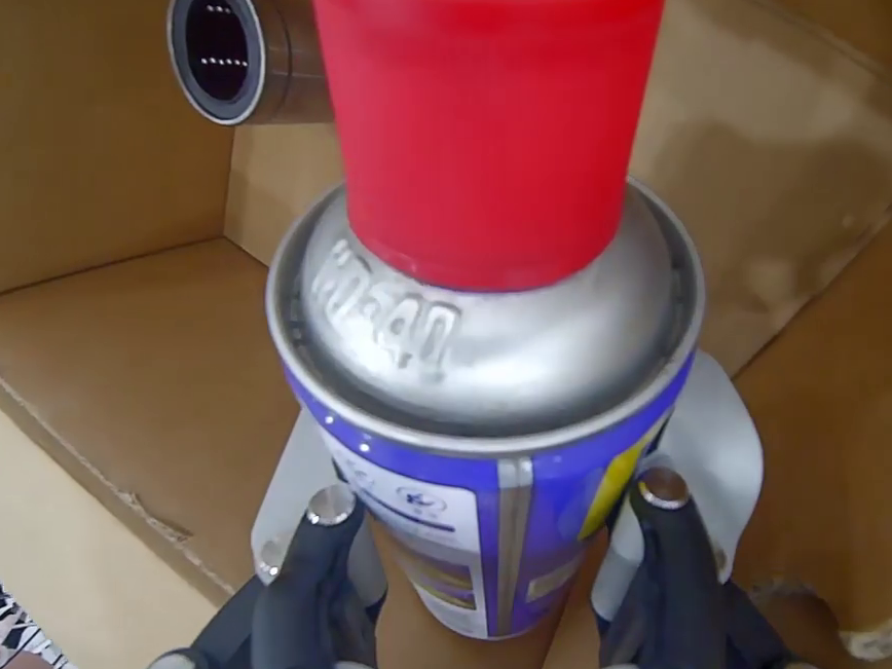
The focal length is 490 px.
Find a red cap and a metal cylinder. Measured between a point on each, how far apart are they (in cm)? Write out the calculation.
Red cap: at (487, 37), depth: about 4.1 cm
Metal cylinder: at (263, 40), depth: about 16.4 cm
Offset in the image plane: about 12.1 cm
Depth offset = 16.4 - 4.1 = 12.3 cm
Total distance = sqrt(offset in the image plane^2 + depth offset^2) = sqrt(12.1^2 + 12.3^2) = 17.3 cm
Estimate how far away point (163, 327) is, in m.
0.24
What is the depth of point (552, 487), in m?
0.07
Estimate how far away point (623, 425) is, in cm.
6.8
